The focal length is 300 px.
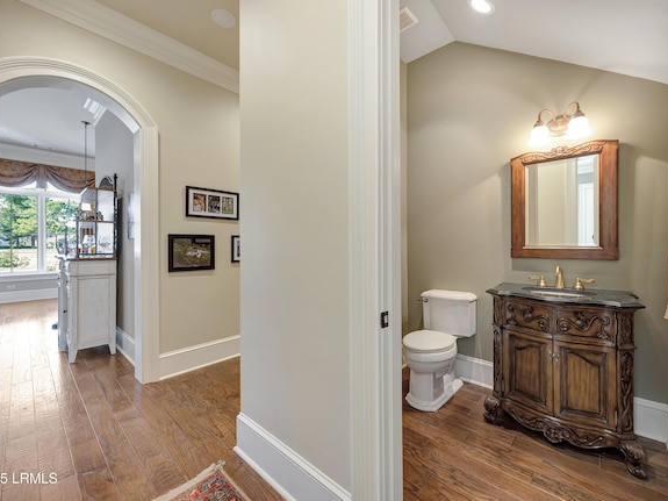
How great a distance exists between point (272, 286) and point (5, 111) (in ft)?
18.9

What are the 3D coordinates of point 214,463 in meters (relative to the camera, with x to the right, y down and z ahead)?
(-0.66, 1.18, 1.66)

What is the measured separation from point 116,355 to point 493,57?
15.6ft

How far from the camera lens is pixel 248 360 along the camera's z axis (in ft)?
5.67

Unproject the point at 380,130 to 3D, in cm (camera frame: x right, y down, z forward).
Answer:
(17, -43, 108)

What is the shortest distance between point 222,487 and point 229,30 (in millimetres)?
3299

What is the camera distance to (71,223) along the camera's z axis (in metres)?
6.34

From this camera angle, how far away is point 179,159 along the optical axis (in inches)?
113

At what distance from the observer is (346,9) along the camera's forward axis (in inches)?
46.5

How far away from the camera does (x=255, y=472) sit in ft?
5.21

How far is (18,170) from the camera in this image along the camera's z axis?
6.11m

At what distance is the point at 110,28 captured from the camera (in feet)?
7.98

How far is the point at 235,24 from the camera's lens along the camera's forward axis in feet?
8.33

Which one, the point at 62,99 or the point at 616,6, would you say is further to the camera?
the point at 62,99

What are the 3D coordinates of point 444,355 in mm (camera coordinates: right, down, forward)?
(788, 746, 2123)

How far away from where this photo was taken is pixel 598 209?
78.9 inches

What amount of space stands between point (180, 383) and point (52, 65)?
2636 mm

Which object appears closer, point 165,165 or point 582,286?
point 582,286

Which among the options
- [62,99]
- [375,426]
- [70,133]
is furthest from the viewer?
[70,133]

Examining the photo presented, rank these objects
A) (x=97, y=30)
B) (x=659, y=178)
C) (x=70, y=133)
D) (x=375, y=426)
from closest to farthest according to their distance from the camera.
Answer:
(x=375, y=426) → (x=659, y=178) → (x=97, y=30) → (x=70, y=133)

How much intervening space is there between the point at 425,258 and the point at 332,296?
186 centimetres

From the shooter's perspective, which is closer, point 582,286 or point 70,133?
point 582,286

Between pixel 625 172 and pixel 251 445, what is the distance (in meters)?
2.84
